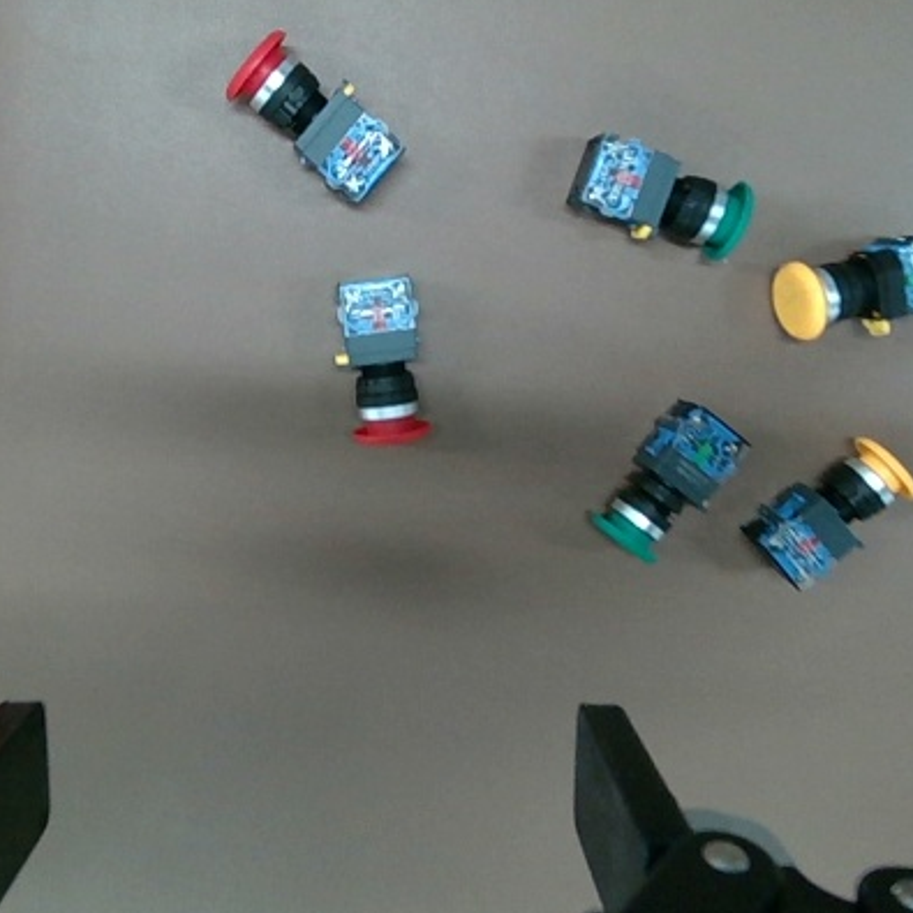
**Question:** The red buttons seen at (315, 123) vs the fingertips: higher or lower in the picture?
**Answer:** higher

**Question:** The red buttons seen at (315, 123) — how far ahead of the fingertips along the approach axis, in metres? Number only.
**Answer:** 0.240

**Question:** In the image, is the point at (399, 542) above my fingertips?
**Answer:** yes

